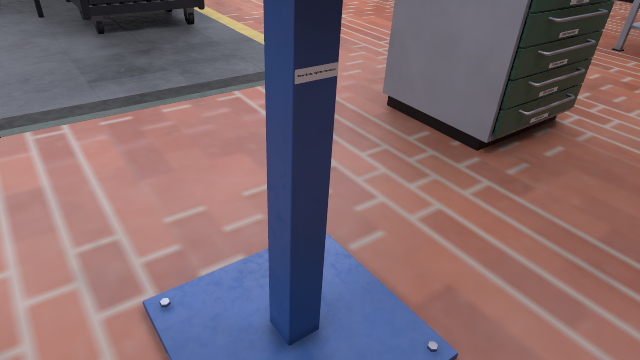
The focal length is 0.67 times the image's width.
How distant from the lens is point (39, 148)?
157.1 cm

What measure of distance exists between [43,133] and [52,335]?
1022 millimetres

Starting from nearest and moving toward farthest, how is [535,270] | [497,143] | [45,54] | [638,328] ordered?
[638,328] < [535,270] < [497,143] < [45,54]

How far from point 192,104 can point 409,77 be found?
3.167 ft

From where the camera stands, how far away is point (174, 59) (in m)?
2.465

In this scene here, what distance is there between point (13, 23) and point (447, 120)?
2.931 metres

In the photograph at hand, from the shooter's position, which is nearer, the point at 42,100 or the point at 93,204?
the point at 93,204

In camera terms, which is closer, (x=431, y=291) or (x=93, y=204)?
(x=431, y=291)

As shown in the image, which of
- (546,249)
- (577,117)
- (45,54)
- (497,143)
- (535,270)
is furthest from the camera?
(45,54)

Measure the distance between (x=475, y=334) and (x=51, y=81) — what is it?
7.066 feet

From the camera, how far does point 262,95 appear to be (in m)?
2.088

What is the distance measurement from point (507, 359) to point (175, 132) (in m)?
1.379

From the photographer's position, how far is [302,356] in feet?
2.918

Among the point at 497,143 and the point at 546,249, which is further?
the point at 497,143

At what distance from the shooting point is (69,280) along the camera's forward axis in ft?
3.463

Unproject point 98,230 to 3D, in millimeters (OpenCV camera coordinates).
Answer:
(-616, 140, 1214)

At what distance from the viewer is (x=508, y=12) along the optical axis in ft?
4.700

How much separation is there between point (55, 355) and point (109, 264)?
262 mm

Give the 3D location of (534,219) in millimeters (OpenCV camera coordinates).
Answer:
(667, 123, 1357)

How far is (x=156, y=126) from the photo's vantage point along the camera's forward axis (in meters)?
1.761

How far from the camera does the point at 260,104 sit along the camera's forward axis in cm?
199.7

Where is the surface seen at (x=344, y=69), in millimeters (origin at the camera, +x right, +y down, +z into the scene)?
(138, -625, 2466)

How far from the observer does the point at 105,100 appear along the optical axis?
1.948 m
